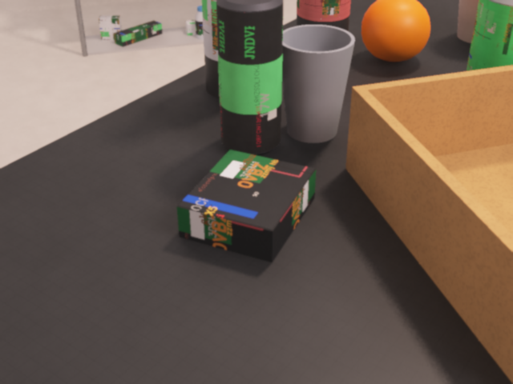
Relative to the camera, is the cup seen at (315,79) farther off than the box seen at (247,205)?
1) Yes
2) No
1)
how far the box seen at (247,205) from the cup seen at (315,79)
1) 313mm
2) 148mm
2)
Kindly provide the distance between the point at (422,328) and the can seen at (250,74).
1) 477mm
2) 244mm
2)
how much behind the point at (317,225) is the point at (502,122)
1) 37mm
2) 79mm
2)
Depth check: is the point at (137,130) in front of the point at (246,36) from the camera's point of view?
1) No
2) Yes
1)
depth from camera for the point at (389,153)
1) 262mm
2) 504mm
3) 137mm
2)
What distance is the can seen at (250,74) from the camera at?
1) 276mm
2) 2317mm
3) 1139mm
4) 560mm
4)
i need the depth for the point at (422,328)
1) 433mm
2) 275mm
1)
